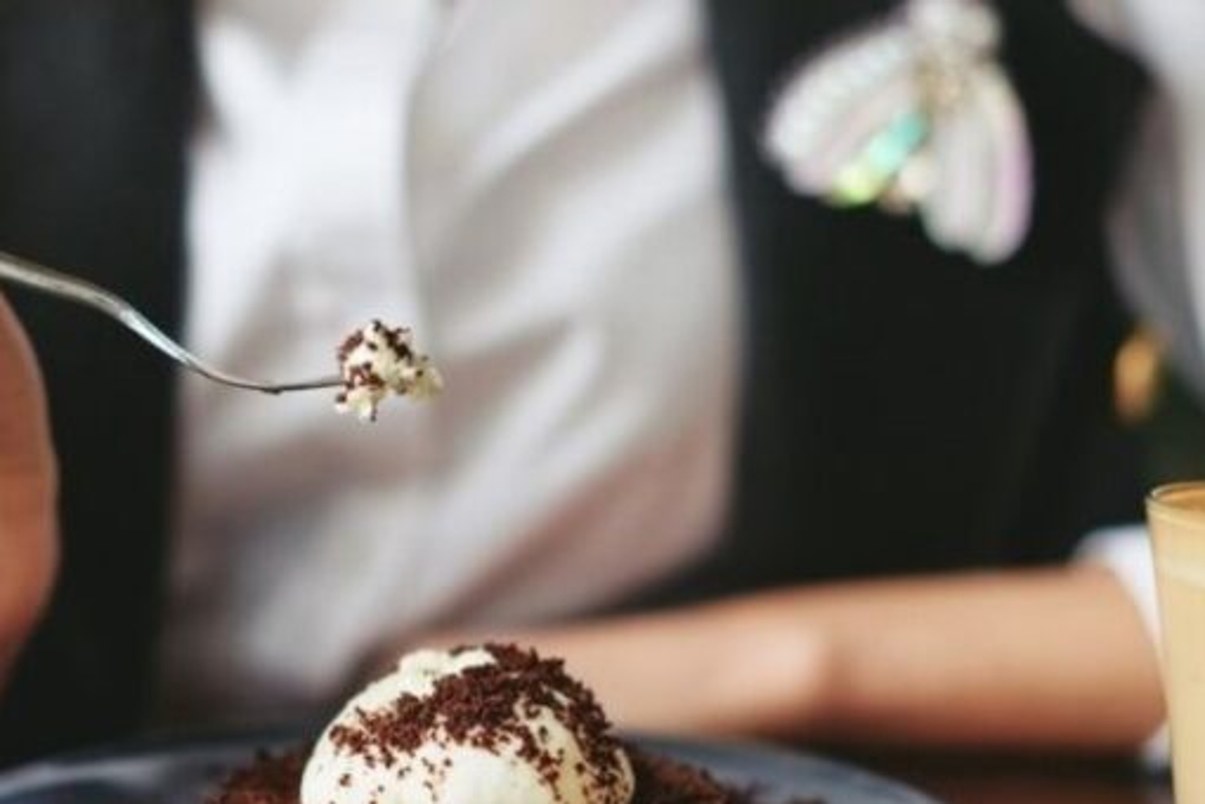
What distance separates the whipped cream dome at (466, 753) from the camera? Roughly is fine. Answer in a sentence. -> Its depth is about 23 inches.
